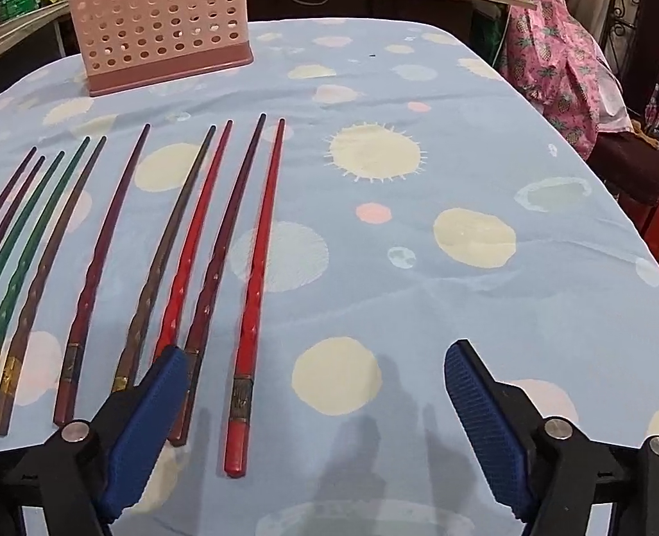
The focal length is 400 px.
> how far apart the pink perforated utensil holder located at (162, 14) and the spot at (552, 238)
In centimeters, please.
38.4
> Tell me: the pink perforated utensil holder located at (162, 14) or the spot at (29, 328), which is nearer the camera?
spot at (29, 328)
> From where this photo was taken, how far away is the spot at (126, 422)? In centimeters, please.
7.3
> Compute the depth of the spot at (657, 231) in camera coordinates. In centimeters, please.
93.2
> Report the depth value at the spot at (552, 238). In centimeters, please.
20.6
